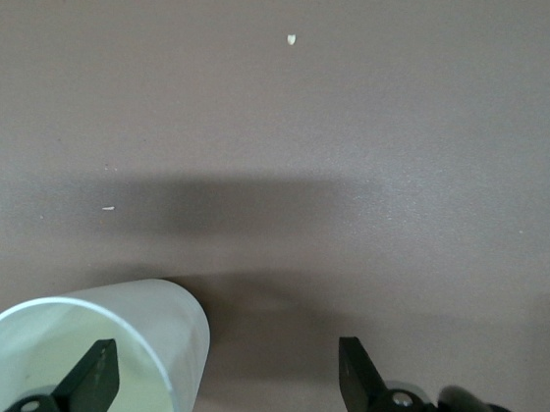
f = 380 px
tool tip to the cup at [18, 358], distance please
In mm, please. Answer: 80
